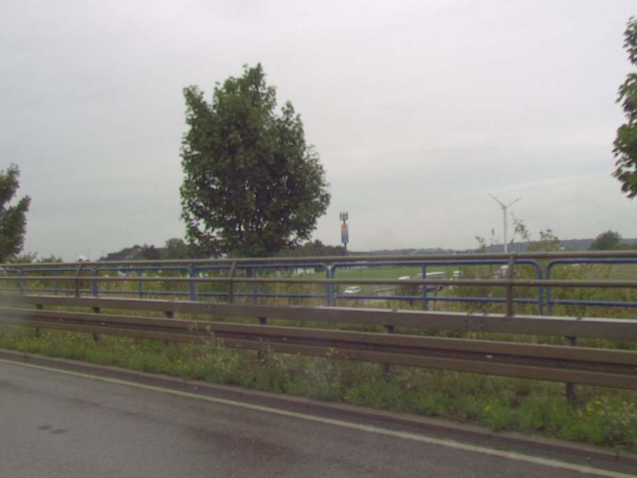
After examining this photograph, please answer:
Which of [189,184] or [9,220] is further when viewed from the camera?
[9,220]

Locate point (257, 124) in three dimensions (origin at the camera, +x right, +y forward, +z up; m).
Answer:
(-1.56, 17.52, 2.82)

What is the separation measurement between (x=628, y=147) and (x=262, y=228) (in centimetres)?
938

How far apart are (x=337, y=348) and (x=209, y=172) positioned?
42.5 ft

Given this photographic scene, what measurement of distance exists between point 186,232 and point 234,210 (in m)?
1.45

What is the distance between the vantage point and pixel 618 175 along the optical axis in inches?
477

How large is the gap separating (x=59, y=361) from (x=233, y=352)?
309 cm

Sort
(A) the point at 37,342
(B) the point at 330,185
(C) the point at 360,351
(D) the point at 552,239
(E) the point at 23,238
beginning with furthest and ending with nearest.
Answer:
1. (E) the point at 23,238
2. (B) the point at 330,185
3. (D) the point at 552,239
4. (A) the point at 37,342
5. (C) the point at 360,351

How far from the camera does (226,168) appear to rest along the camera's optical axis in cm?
1758

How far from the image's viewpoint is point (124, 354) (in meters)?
9.73

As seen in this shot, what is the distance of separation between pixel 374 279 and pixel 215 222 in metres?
11.8

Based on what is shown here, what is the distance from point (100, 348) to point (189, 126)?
923 cm

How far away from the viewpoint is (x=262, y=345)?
807cm

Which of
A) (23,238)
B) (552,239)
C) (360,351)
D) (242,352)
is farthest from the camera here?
(23,238)

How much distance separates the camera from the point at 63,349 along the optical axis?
34.8ft

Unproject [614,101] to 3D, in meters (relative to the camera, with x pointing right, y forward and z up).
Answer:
(4.88, 11.41, 2.20)

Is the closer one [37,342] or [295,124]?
[37,342]

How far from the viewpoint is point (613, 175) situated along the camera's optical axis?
12.2 m

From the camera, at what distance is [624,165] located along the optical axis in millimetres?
12158

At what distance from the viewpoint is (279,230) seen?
18.9m

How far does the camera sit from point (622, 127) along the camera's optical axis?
39.4ft

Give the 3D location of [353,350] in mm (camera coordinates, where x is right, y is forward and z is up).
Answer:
(363, 7268, -1160)

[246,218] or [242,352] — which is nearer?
[242,352]
